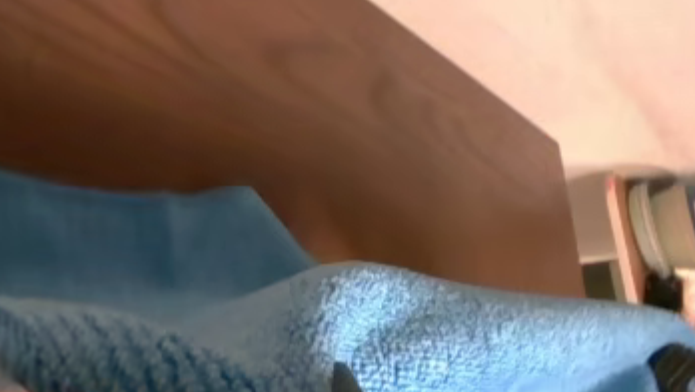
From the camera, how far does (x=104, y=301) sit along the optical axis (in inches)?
10.86

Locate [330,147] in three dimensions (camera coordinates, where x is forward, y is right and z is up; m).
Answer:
(0.471, -0.013, 0.036)

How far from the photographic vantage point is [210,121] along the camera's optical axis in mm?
366

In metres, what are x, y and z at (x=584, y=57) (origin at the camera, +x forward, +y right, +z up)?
(0.767, 0.272, 0.162)

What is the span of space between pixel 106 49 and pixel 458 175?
426mm

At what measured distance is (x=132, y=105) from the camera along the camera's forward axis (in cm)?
32.0

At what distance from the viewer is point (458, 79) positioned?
0.73 meters

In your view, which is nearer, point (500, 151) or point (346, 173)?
point (346, 173)

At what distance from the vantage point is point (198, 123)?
35.8 cm

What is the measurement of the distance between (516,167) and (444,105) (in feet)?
0.65

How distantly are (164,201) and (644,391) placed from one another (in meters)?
0.23

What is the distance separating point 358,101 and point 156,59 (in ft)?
0.69

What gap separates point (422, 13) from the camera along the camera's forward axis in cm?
63.1

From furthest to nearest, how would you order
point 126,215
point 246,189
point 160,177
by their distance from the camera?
1. point 246,189
2. point 160,177
3. point 126,215

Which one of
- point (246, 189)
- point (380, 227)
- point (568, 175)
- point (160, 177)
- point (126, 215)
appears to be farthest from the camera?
point (568, 175)

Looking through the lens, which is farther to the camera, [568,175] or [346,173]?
[568,175]

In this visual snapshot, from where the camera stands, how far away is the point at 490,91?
2.669ft

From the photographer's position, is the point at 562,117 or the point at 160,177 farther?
the point at 562,117

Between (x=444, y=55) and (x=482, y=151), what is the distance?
0.12 m

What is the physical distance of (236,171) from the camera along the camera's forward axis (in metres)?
0.38

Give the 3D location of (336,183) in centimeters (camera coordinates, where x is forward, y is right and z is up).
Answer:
(47.0, -0.9, 1.0)

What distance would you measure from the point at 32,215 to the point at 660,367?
258mm

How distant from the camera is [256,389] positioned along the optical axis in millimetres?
80
